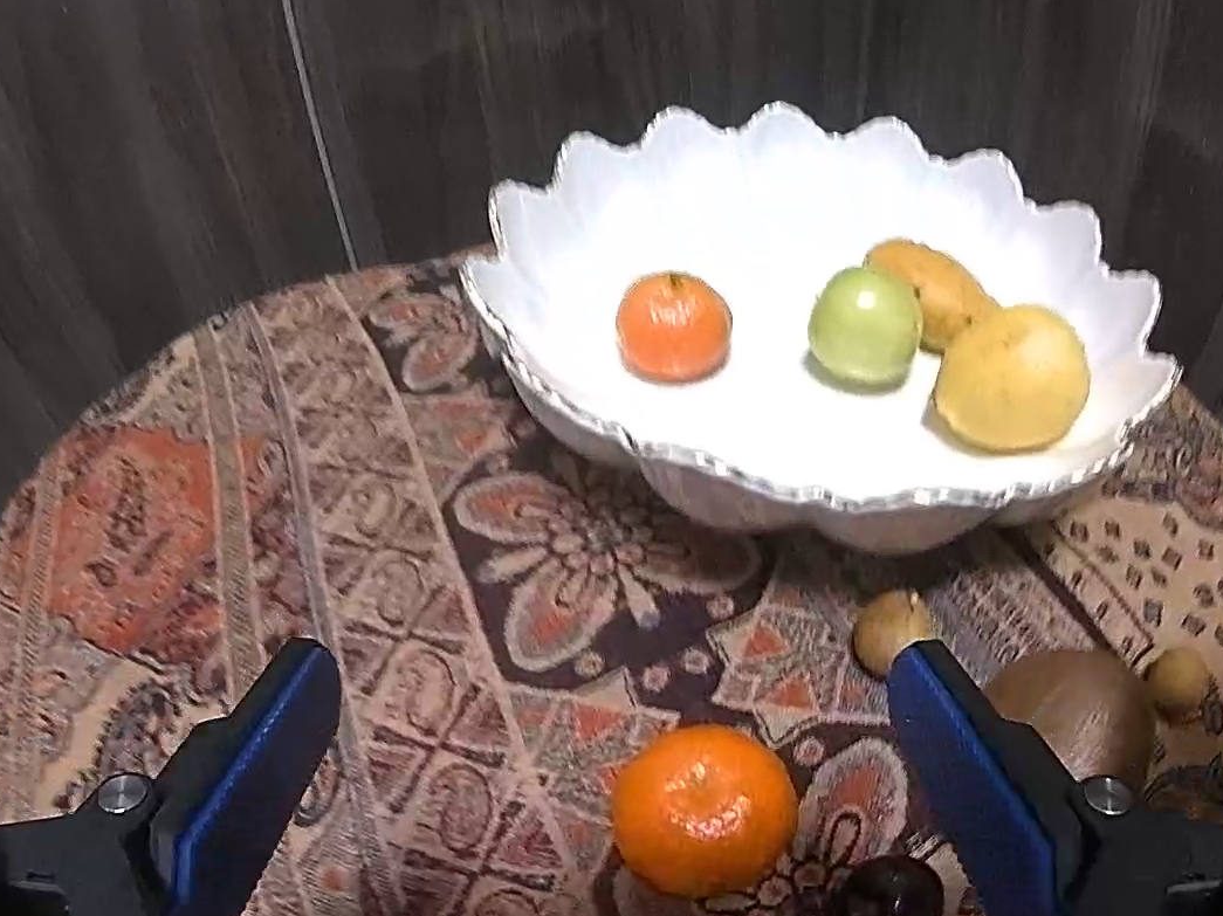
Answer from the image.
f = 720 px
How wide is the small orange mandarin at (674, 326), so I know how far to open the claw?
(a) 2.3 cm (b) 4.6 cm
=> b
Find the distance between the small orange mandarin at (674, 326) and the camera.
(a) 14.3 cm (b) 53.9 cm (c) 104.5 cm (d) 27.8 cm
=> d
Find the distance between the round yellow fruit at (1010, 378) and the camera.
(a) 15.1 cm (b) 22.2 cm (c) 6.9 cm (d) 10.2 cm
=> b
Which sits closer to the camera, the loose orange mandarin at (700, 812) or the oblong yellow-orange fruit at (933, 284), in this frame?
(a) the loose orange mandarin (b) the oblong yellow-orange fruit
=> a
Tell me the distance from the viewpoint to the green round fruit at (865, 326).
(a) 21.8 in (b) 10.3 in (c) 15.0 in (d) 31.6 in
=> b
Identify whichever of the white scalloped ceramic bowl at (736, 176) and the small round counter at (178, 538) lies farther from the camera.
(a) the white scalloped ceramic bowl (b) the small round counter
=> a
